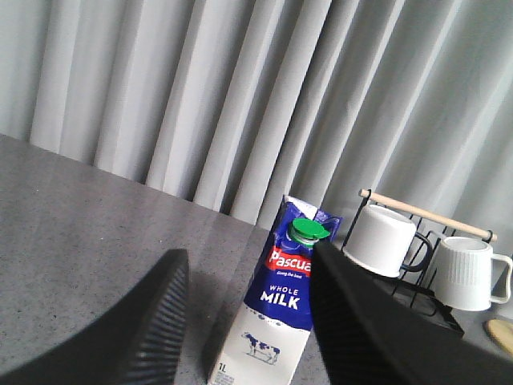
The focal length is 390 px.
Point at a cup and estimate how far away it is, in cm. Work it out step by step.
Position in the image: (462, 284)
Endpoints: (469, 309), (478, 239)
Span in pixels = √((478 - 469)² + (309 - 239)²) = 71 px
Real span ≈ 11.3 cm
Distance = focal length × real span / span in pixels = 390 × 11.3 / 71 = 62.1 cm
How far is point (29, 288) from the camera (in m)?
0.45
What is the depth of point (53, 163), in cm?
77.8
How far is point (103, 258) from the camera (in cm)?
54.3
